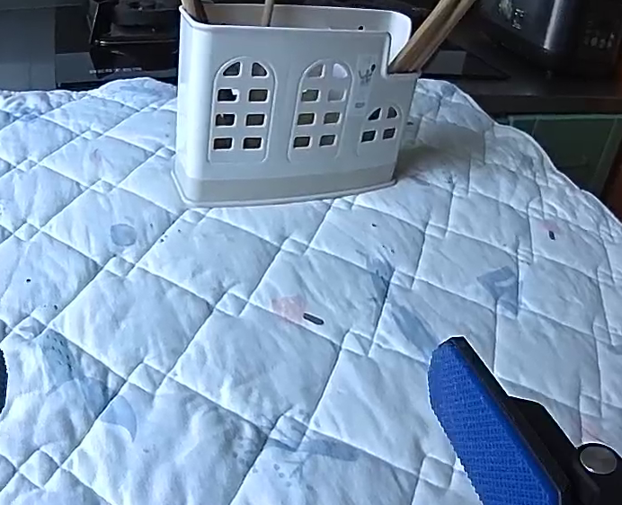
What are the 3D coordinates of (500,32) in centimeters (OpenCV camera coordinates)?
(40.7, -43.7, 103.9)

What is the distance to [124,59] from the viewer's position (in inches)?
27.52

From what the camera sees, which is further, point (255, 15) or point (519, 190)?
point (519, 190)

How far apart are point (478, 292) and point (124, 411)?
0.25 m

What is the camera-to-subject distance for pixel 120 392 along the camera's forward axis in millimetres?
271

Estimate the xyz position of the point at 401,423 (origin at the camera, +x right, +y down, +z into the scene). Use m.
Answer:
(0.050, 0.092, 0.286)

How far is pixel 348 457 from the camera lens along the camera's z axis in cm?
26.4

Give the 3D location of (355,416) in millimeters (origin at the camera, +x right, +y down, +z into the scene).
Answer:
(25, 87, 286)

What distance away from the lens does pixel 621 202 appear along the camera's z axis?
1.14 metres

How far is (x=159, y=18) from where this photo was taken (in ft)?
2.53

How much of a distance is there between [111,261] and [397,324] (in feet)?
0.62

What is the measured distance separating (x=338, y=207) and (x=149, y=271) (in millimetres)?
170

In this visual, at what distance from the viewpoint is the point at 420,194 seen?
48.3 cm

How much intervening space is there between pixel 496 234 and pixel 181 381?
0.29m

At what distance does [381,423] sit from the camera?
0.28m

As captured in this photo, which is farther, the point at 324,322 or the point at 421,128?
the point at 421,128

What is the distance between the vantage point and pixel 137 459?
0.24 m

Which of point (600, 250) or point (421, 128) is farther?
point (421, 128)

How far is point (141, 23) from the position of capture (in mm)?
765

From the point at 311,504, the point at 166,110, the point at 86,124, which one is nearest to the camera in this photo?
the point at 311,504

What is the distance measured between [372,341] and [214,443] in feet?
0.40

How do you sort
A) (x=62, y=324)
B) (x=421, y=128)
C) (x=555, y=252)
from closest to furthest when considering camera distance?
(x=62, y=324)
(x=555, y=252)
(x=421, y=128)

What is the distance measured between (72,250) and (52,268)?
0.02 meters
